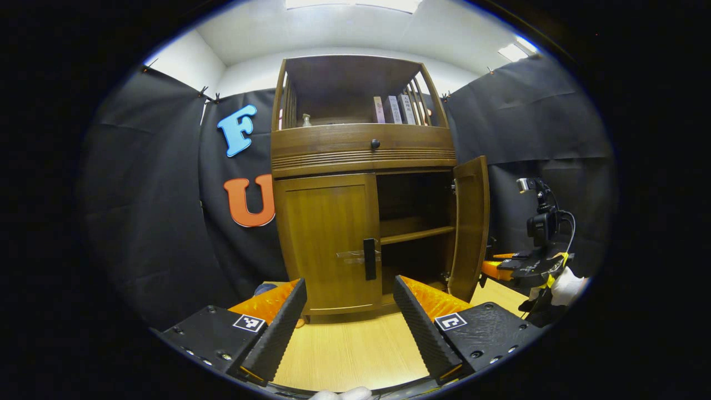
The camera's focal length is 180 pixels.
How far does the spot at (385, 148) lie from the point of view of this shot in millimeters?
Answer: 459 millimetres
Need depth of the spot at (444, 311) from the camera. (Unit: millimeters)
Answer: 79 millimetres
Estimate how far from the lens the spot at (245, 120) is. (Unit: millimeters)
Answer: 775 millimetres
Tell me if the spot at (389, 86) is farther away than the spot at (237, 153).
Answer: no
Measure the straight-line distance from the spot at (298, 156) to the spot at (245, 120). (Unit: millimeters)
Answer: 701 millimetres
If I'm looking through this camera, how far away is the spot at (298, 156) in millimeters?
Answer: 429 millimetres
Let me know the depth of the spot at (352, 234). (Unit: millimeters)
Answer: 465 millimetres
Compute the norm of the vector from the spot at (352, 234) to the spot at (389, 86). (Unit: millimeters)
Answer: 777 millimetres
